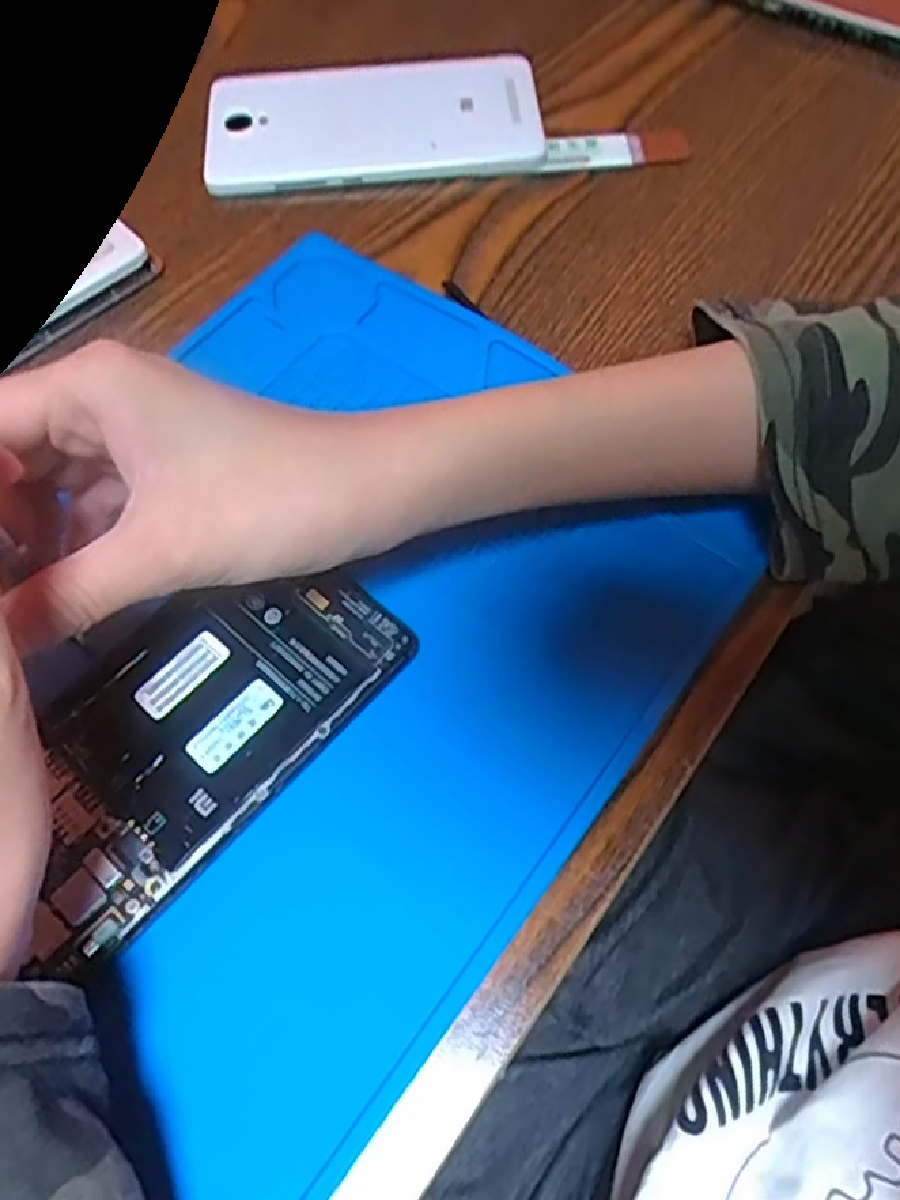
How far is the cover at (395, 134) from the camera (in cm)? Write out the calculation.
Edges: (206, 141), (541, 113)
Real size ~ 15.2 cm
Apparent size = sqrt((541 - 206)**2 + (141 - 113)**2) = 336 px
Focal length ~ 840 px
Depth = focal length * real size / apparent size = 840 * 15.2 / 336 = 38.0 cm
